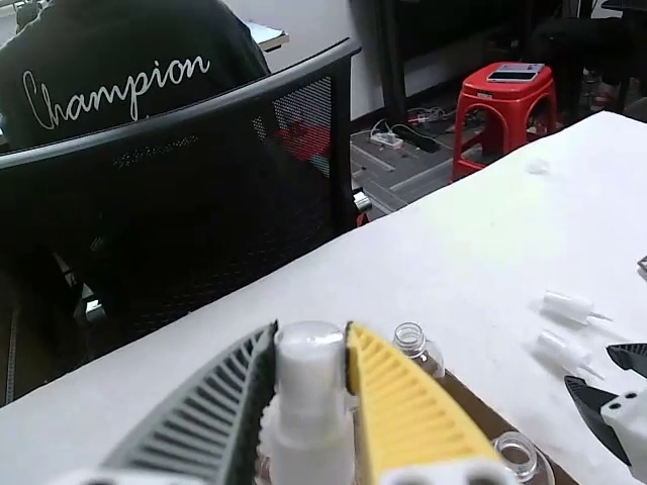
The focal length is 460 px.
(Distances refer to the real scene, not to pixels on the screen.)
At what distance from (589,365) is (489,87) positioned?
1.319m

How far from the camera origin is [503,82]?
4.929ft

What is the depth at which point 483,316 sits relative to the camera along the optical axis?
429 mm

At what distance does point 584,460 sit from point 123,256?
620 mm

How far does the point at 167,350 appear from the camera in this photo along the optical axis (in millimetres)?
483

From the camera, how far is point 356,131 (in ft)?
7.724

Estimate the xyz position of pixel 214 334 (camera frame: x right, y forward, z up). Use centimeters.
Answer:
(-11.6, 48.5, -9.6)

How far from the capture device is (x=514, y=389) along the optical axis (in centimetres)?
36.8

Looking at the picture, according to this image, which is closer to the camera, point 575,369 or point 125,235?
point 575,369

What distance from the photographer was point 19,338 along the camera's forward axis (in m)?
1.244

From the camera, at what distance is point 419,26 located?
6.837 feet

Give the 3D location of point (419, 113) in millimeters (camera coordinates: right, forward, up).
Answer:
(492, 2355, 674)

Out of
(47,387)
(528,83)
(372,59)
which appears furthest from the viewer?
(372,59)

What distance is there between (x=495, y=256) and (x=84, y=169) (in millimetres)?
496

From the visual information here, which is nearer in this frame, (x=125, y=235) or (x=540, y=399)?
(x=540, y=399)

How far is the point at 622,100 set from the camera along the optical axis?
62.61 inches

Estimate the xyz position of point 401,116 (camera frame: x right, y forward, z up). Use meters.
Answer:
(0.391, 2.285, 0.639)

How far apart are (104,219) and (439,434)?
0.637 metres

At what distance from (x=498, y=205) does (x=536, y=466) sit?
37.0cm

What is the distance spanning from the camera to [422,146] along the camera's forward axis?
6.860 ft

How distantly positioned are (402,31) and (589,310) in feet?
6.436

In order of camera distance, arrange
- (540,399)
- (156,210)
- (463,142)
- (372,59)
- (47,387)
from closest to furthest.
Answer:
1. (540,399)
2. (47,387)
3. (156,210)
4. (463,142)
5. (372,59)

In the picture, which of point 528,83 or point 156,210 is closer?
point 156,210
